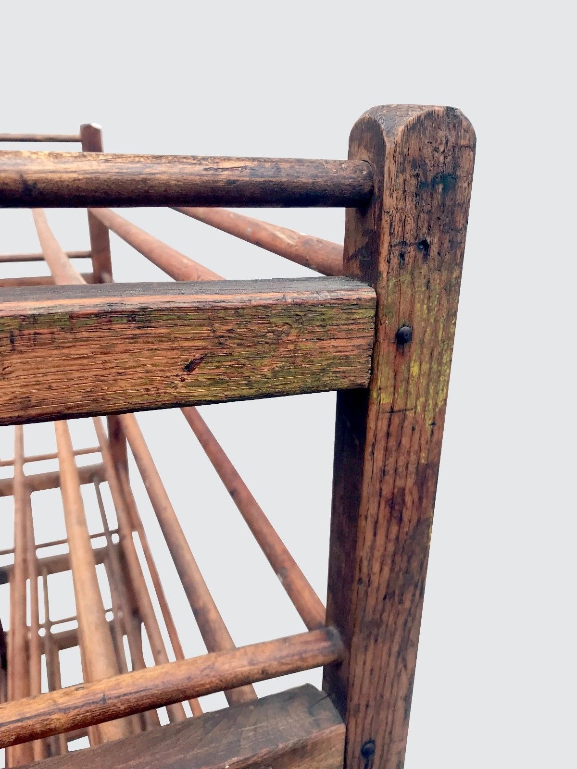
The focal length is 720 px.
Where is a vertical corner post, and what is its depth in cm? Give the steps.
Location: (102, 274)
Edges: (89, 123), (120, 465)
Span in pixels = √((120 - 89)² + (465 - 123)²) = 343 px
True span ≈ 72.0 cm
Depth = focal length · true span / span in pixels = 720 · 72.0 / 343 = 151.1 cm
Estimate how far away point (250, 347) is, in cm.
60.2
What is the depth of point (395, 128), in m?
0.59
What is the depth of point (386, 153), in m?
0.59
